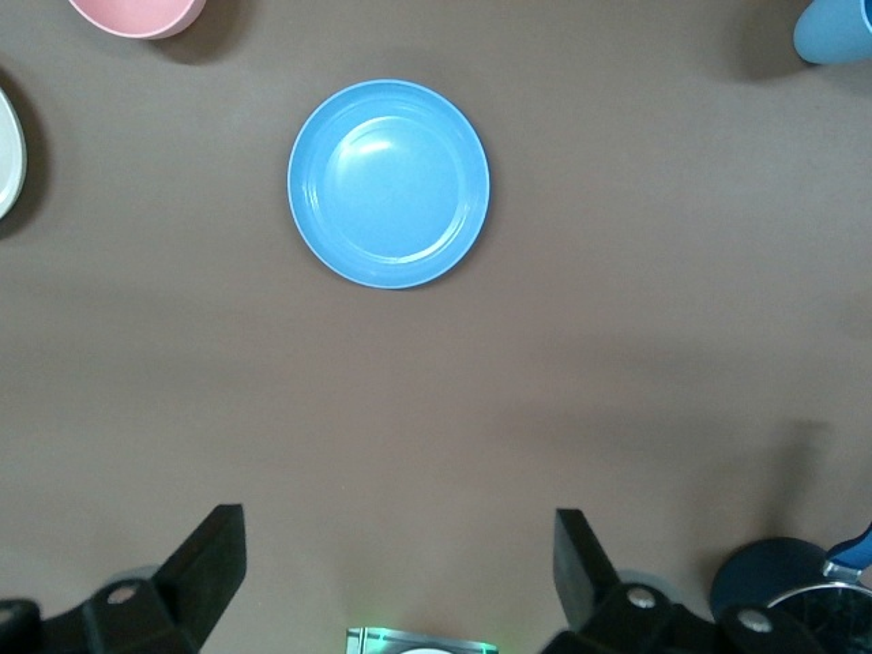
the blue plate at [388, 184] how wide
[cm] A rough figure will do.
20
